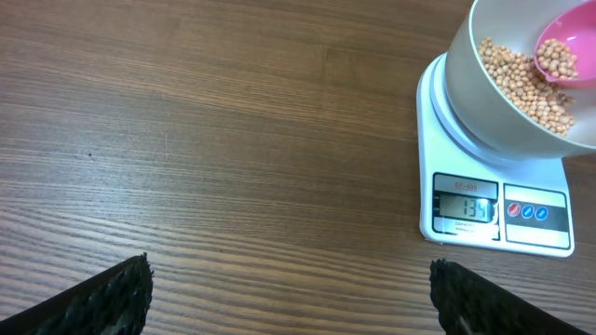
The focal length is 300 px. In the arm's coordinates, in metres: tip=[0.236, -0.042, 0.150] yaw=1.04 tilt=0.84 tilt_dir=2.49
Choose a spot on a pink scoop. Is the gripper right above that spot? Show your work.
Pink scoop: pixel (572, 28)
Going straight down, the gripper lands at: (269, 282)
Error right in the image ≈ 0.274 m
Error up in the image ≈ 0.230 m
Image right, in the arm's axes = (cos(yaw), sin(yaw)) = (cos(1.04), sin(1.04)) = (0.506, 0.862)
Image up, in the arm's axes = (-sin(yaw), cos(yaw)) = (-0.862, 0.506)
Move = error right × image right + error up × image up = 0.274 × (0.506, 0.862) + 0.230 × (-0.862, 0.506) = (-0.060, 0.353) m
Goal = tip + move = (0.236, -0.042) + (-0.060, 0.353) = (0.176, 0.311) m
Distance to move = √((-0.060)² + 0.353²) = 0.358 m
Lined up (within 0.02 m)? 0.358 ≥ 0.02, so no
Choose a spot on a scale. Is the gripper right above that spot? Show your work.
Scale: pixel (495, 206)
Going straight down, the gripper lands at: (269, 282)
Error right in the image ≈ 0.206 m
Error up in the image ≈ 0.069 m
Image right, in the arm's axes = (cos(yaw), sin(yaw)) = (cos(1.04), sin(1.04)) = (0.506, 0.862)
Image up, in the arm's axes = (-sin(yaw), cos(yaw)) = (-0.862, 0.506)
Move = error right × image right + error up × image up = 0.206 × (0.506, 0.862) + 0.069 × (-0.862, 0.506) = (0.045, 0.212) m
Goal = tip + move = (0.236, -0.042) + (0.045, 0.212) = (0.281, 0.170) m
Distance to move = √(0.045² + 0.212²) = 0.217 m
Lined up (within 0.02 m)? 0.217 ≥ 0.02, so no
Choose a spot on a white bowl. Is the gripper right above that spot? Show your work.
White bowl: pixel (512, 21)
Going straight down, the gripper lands at: (269, 282)
Error right in the image ≈ 0.229 m
Error up in the image ≈ 0.248 m
Image right, in the arm's axes = (cos(yaw), sin(yaw)) = (cos(1.04), sin(1.04)) = (0.506, 0.862)
Image up, in the arm's axes = (-sin(yaw), cos(yaw)) = (-0.862, 0.506)
Move = error right × image right + error up × image up = 0.229 × (0.506, 0.862) + 0.248 × (-0.862, 0.506) = (-0.098, 0.323) m
Goal = tip + move = (0.236, -0.042) + (-0.098, 0.323) = (0.138, 0.281) m
Distance to move = √((-0.098)² + 0.323²) = 0.338 m
Lined up (within 0.02 m)? 0.338 ≥ 0.02, so no
